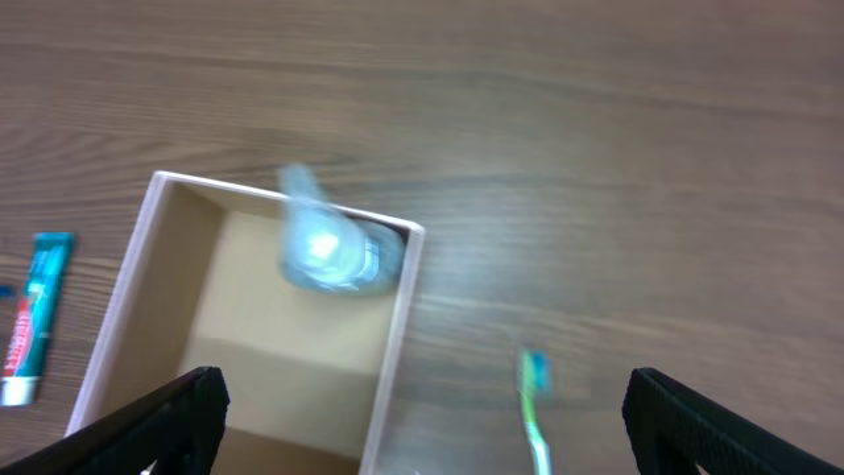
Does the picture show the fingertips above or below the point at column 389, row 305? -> The fingertips appear below the point at column 389, row 305 in the picture.
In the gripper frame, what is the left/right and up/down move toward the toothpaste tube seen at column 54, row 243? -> It's 33.0cm left and 9.4cm down.
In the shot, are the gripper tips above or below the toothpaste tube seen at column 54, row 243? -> In the shot, the gripper tips are below the toothpaste tube seen at column 54, row 243.
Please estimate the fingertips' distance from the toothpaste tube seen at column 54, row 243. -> The toothpaste tube seen at column 54, row 243 is 43.6cm away.
